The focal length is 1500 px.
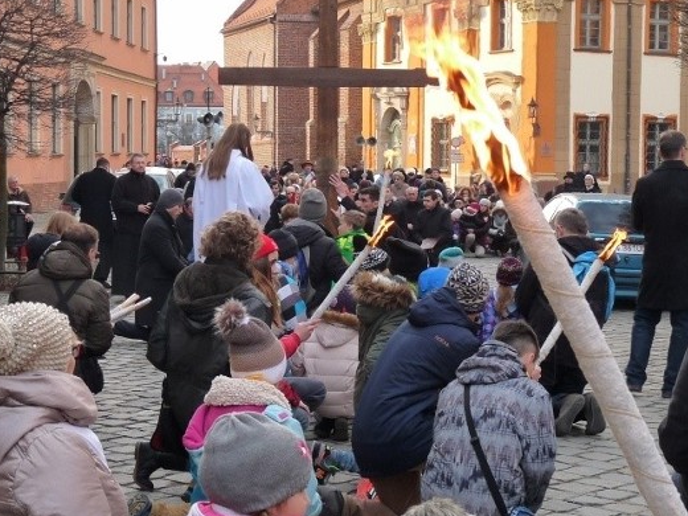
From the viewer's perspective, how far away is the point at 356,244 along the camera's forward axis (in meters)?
12.3

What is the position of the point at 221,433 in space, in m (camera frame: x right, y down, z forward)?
(-0.32, 0.45, 3.89)

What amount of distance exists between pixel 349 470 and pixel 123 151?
5320 cm

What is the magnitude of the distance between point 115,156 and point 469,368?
5341 centimetres

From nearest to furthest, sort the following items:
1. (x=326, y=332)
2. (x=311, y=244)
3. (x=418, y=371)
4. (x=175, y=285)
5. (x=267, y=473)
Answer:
(x=267, y=473)
(x=418, y=371)
(x=175, y=285)
(x=326, y=332)
(x=311, y=244)

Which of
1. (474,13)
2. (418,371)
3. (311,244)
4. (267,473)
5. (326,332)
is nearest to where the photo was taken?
(267,473)

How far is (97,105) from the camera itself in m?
53.5

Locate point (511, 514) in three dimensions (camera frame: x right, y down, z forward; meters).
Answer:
(0.67, 1.02, 5.96)

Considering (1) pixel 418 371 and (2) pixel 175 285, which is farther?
(2) pixel 175 285

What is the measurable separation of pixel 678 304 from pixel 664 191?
0.87 metres

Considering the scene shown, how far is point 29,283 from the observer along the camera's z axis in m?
8.25

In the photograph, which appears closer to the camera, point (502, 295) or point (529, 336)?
point (529, 336)

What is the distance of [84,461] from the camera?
12.2ft

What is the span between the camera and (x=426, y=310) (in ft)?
21.2

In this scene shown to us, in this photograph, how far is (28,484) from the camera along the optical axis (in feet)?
12.0

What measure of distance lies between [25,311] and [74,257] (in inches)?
173

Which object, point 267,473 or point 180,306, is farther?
point 180,306

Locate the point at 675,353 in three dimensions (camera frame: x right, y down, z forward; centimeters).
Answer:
(248, 72, 1116)

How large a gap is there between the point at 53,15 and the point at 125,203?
664 centimetres

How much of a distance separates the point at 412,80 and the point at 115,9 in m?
45.2

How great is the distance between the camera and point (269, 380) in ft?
21.3

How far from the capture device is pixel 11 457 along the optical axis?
3.70 meters

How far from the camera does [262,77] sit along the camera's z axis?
14.1 metres
